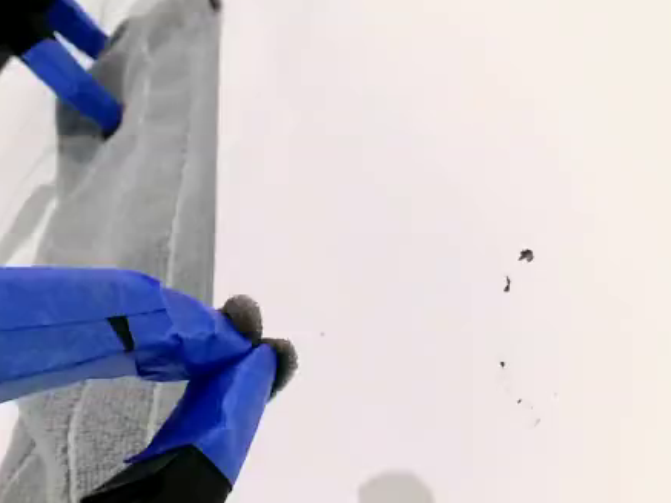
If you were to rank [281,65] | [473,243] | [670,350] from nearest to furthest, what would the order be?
[670,350], [473,243], [281,65]

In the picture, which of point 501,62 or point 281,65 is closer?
point 501,62

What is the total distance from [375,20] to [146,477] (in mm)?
232

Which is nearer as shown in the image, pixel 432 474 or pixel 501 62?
pixel 432 474

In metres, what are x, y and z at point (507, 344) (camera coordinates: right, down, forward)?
(0.043, 0.023, 0.173)

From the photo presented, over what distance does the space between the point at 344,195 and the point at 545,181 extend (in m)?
0.07

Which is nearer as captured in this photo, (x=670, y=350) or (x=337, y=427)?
(x=670, y=350)

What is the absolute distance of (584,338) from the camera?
0.16m

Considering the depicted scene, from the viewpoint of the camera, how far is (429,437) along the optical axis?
6.88 inches

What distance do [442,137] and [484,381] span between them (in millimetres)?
86

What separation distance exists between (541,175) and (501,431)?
71mm

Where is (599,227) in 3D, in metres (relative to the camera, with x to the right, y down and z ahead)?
(0.064, -0.006, 0.172)

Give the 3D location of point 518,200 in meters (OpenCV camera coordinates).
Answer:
(0.050, -0.014, 0.193)

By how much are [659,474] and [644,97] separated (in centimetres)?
9.6

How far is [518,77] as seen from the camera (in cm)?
21.5

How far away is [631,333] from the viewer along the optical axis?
0.15 metres

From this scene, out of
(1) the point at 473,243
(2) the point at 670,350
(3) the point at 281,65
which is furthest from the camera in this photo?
(3) the point at 281,65

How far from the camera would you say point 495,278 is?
185 mm

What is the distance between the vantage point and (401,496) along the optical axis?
0.564ft

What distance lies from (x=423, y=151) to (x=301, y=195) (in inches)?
2.13

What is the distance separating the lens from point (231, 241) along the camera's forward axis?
28.0 centimetres

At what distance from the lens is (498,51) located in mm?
227

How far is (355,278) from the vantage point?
21.9 centimetres
